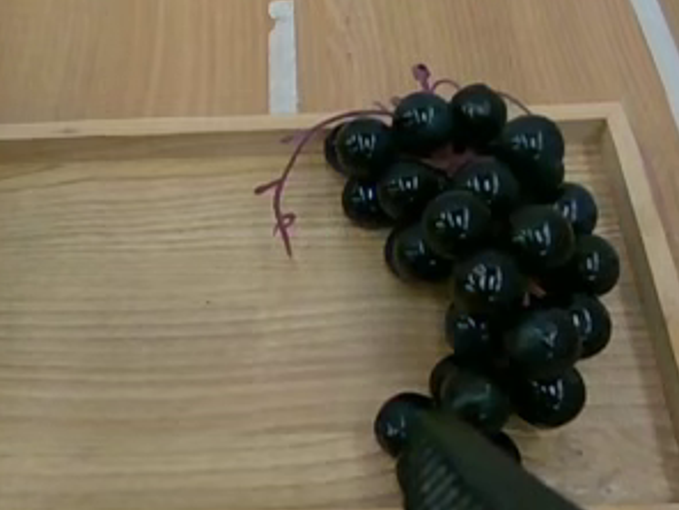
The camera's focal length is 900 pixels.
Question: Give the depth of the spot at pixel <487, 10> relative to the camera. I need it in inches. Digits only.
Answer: 15.9

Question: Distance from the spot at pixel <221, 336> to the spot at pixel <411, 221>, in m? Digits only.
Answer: 0.076

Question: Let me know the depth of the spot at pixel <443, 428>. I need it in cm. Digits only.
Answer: 11.2

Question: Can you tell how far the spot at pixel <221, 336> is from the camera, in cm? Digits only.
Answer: 30.8

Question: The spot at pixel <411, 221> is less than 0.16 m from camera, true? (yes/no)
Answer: No

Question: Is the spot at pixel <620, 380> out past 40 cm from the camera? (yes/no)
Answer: No

